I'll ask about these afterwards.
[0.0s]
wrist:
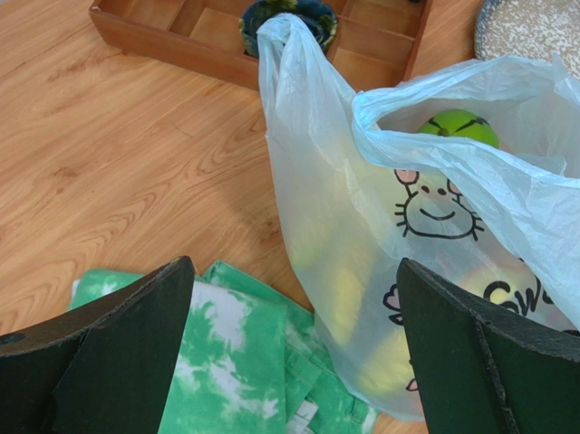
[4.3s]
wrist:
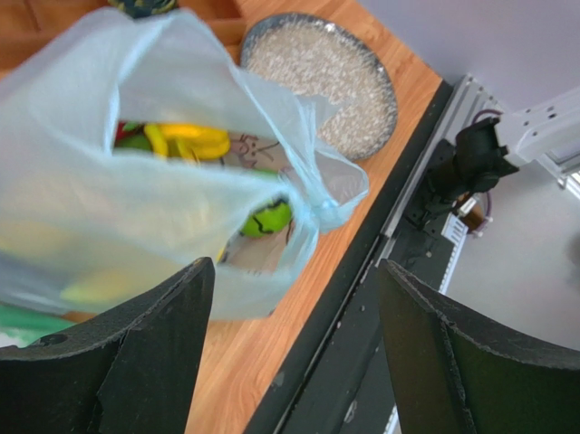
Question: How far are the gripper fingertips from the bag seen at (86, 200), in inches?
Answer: 7.4 in

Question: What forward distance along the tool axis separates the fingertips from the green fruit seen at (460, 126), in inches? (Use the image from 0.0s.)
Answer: 8.3 in

